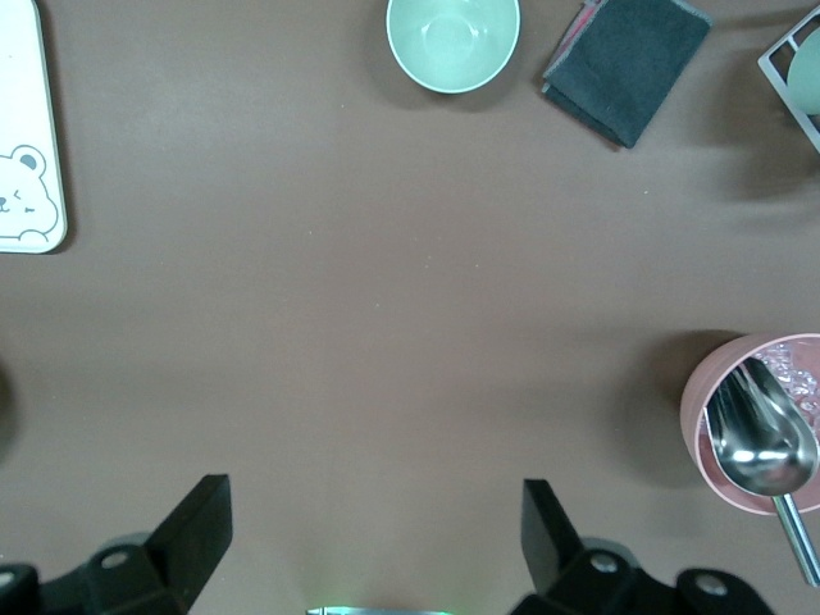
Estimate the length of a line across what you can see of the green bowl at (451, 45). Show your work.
True span ≈ 11.4 cm
Opposite edges: (391, 46), (514, 46)
Apparent span = 514 - 391 = 123 px
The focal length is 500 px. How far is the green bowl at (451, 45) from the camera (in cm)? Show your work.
Depth = focal length · true span / apparent span = 500 · 11.4 / 123 = 46.3 cm
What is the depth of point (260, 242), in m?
0.536
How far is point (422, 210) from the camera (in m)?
0.529
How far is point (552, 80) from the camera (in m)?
0.478
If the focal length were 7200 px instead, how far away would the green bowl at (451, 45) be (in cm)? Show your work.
Depth = focal length · true span / apparent span = 7200 · 11.4 / 123 = 667.3 cm
